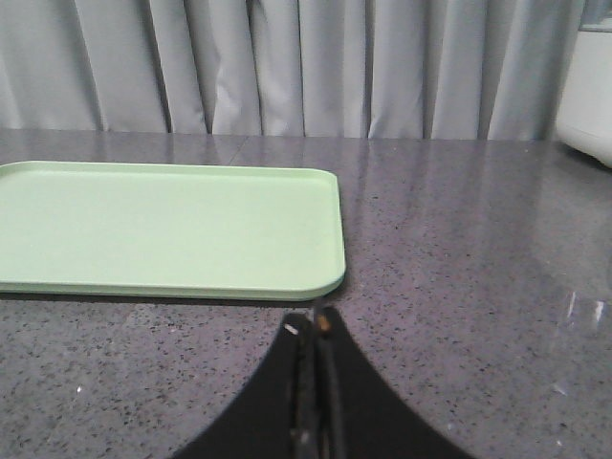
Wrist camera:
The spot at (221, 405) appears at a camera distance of 22.5 cm.
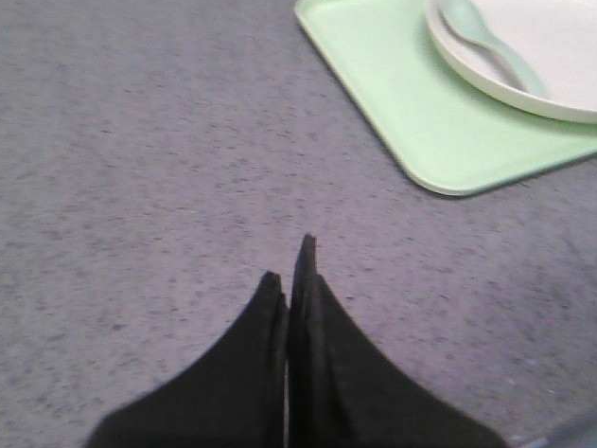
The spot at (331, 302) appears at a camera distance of 10.3 cm.
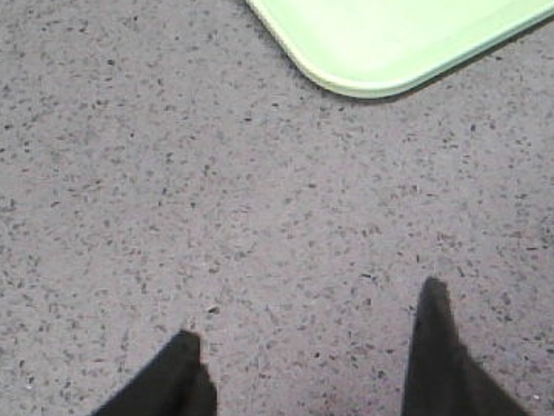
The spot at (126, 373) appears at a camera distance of 25.1 cm.
